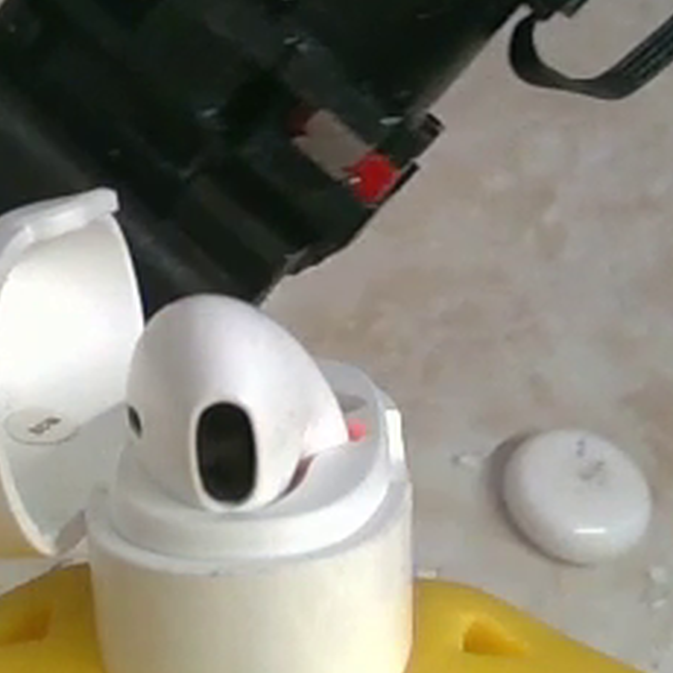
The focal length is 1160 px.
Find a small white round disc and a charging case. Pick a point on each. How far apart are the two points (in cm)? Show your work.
Small white round disc: pixel (574, 493), depth ~ 38.1 cm
Charging case: pixel (250, 645), depth ~ 6.7 cm
Gap in the image plane ~ 12.4 cm
Depth gap = 38.1 - 6.7 = 31.4 cm
Straight-line distance = sqrt(gap in the image plane**2 + depth gap**2) = sqrt(12.4**2 + 31.4**2) = 33.8 cm
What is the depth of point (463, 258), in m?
0.489
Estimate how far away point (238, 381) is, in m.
0.070
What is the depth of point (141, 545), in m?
0.070
